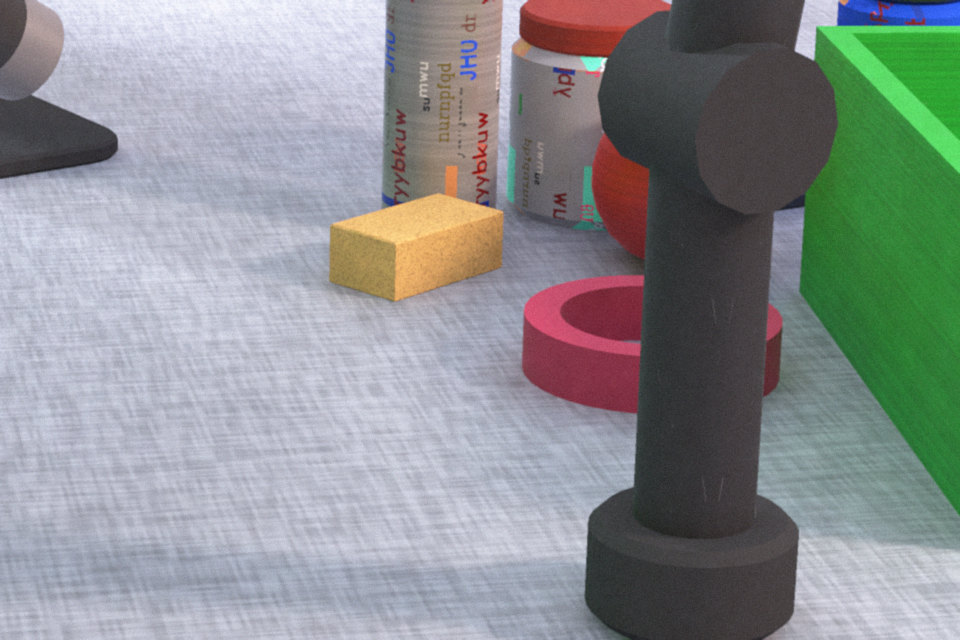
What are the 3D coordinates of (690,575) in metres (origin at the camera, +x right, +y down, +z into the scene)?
(0.068, 0.083, 1.054)

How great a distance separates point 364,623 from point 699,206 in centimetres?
18.1

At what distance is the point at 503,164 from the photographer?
161.7cm

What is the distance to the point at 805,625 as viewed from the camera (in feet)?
3.571

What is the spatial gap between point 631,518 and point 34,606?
20.1 centimetres

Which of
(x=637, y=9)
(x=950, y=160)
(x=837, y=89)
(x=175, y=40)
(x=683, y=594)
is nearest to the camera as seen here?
(x=683, y=594)

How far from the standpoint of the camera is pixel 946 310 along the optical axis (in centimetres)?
120.0

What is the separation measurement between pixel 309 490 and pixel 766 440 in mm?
185

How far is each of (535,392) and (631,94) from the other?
0.931 ft

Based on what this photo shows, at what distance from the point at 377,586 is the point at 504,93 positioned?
0.678 metres

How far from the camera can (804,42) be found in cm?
188.3

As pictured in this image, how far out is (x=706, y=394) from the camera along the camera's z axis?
1.050m

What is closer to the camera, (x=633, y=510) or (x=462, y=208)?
(x=633, y=510)

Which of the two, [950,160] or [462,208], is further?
[462,208]

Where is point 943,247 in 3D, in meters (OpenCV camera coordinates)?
(0.172, -0.027, 1.203)

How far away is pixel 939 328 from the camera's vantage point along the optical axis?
1.210m

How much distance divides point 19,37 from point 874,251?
0.475 metres

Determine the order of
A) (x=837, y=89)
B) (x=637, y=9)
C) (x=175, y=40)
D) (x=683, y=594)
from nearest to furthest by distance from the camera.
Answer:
(x=683, y=594) < (x=837, y=89) < (x=637, y=9) < (x=175, y=40)

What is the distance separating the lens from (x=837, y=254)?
1365 millimetres

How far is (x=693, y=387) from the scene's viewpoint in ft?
3.442

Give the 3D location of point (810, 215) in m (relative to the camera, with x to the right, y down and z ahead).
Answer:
(0.144, -0.045, 1.412)

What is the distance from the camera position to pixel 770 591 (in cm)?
106.6
